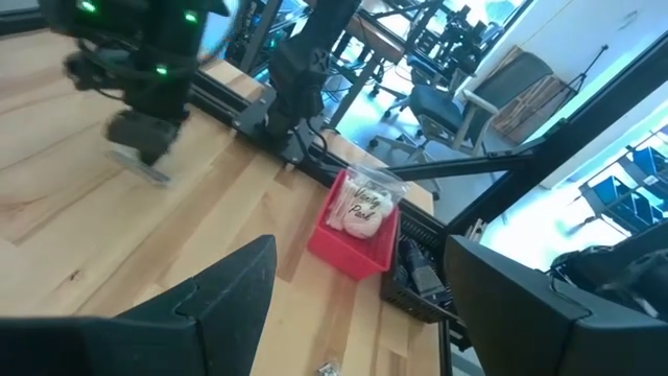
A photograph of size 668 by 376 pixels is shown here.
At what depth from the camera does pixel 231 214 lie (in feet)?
1.46

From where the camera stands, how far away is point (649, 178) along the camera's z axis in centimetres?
346.3

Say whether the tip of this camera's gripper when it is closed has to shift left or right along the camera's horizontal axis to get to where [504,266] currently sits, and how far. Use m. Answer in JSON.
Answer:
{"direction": "right", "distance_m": 0.030}

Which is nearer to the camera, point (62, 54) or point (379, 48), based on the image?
point (62, 54)

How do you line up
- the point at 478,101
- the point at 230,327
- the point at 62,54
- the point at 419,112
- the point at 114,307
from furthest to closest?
the point at 419,112, the point at 478,101, the point at 62,54, the point at 114,307, the point at 230,327

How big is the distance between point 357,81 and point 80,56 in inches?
64.12

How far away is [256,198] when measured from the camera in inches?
19.14

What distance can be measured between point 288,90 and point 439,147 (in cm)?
237.8

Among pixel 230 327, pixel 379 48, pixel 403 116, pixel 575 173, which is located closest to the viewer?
pixel 230 327

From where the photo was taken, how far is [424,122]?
7.936 feet

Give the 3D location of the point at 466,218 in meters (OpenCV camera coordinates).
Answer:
(0.219, 0.047, 0.569)

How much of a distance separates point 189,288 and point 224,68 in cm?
70.0

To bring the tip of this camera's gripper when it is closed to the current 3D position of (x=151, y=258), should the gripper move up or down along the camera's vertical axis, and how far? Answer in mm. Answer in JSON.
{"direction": "down", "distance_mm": 51}

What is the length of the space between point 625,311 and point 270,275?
81mm

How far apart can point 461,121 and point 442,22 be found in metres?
0.66

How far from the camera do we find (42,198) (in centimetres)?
33.5

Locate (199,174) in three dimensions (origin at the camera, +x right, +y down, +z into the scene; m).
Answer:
(-0.187, -0.022, 0.462)

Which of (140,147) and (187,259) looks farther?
(187,259)

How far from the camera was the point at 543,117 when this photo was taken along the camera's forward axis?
405.7 cm

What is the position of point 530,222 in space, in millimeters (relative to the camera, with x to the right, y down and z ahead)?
(1873, 306, 3232)

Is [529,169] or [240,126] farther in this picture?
[240,126]

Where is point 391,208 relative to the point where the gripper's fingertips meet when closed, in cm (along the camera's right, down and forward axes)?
(7.6, 0.7, 41.4)

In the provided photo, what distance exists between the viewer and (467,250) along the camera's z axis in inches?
3.63

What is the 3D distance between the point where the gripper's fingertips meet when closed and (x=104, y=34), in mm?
320

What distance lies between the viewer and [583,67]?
3642 mm

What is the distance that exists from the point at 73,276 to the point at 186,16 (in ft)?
0.86

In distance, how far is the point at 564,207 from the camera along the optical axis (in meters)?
3.89
